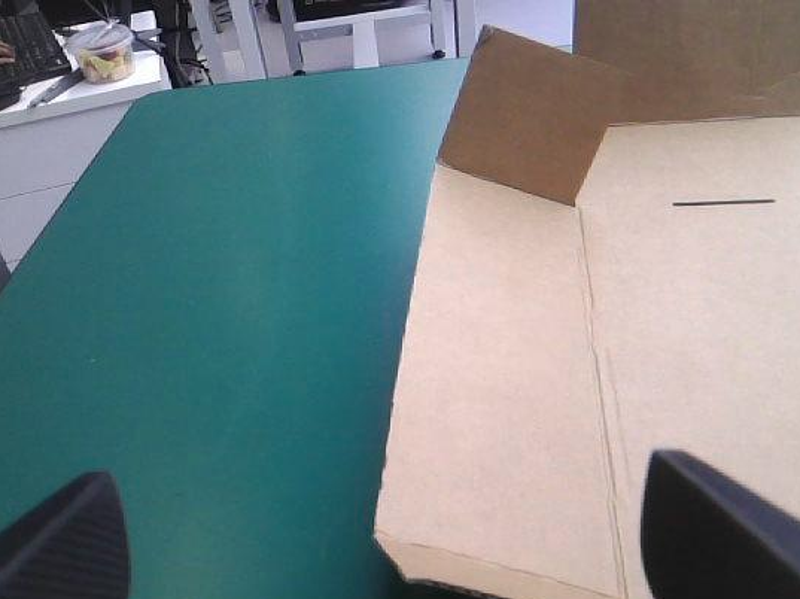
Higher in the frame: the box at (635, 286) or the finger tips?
The box at (635, 286).
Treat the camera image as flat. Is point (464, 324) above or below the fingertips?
Above.
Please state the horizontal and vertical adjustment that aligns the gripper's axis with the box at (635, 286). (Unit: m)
Right by 0.152 metres and down by 0.060 metres.
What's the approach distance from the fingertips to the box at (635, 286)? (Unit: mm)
301 millimetres.
